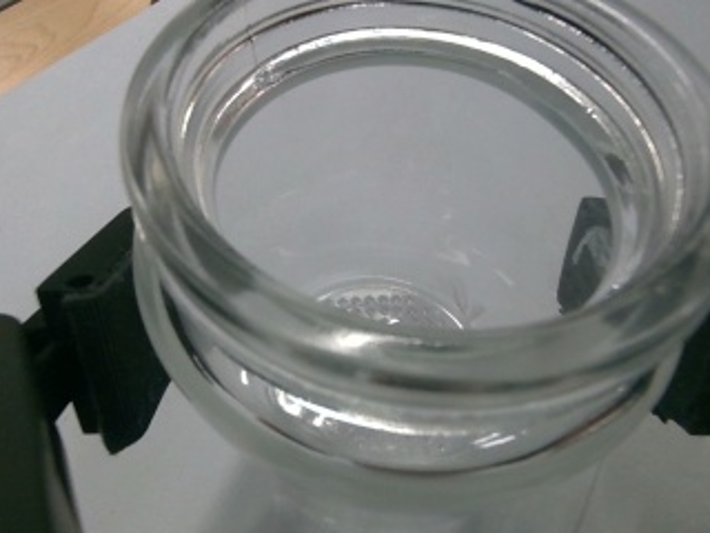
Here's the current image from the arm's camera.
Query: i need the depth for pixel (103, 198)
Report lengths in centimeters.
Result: around 20.2 cm
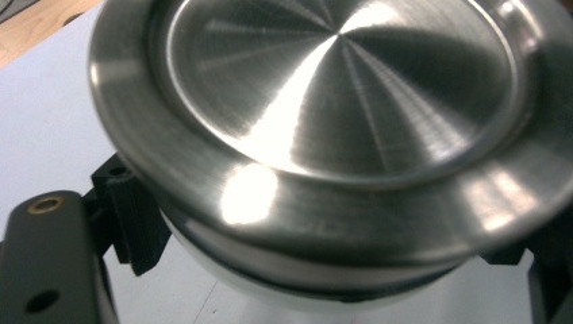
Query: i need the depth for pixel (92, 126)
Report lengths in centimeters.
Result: around 26.1 cm
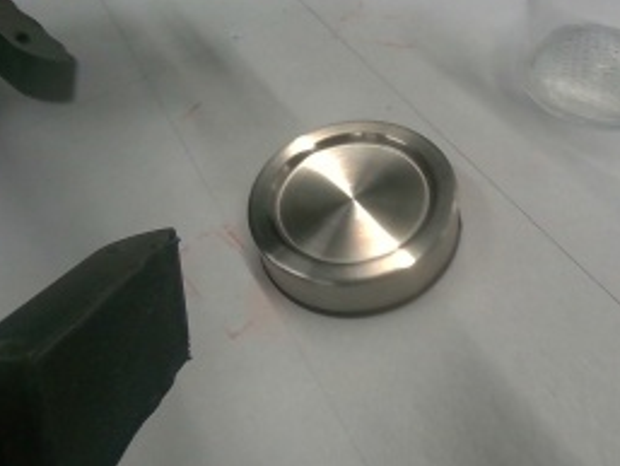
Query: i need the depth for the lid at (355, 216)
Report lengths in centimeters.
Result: around 17.3 cm
